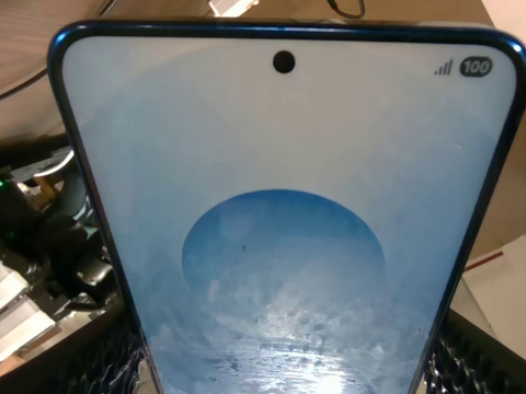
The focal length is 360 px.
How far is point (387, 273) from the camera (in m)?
0.081
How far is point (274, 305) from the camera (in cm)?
8.7
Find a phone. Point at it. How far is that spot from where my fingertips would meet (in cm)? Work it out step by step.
Where the fingertips would meet: at (284, 323), depth: about 9.5 cm
Phone: at (290, 146), depth: about 6.6 cm
Forward = object depth - fingertip depth = 6.6 - 9.5 = -2.9 cm
Right of the fingertips: about 0.2 cm
Down from the fingertips: about -4.3 cm
Straight-line distance = sqrt(forward^2 + right^2 + down^2) = sqrt((-2.9)^2 + 0.2^2 + (-4.3)^2) = 5.2 cm
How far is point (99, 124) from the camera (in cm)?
6.6
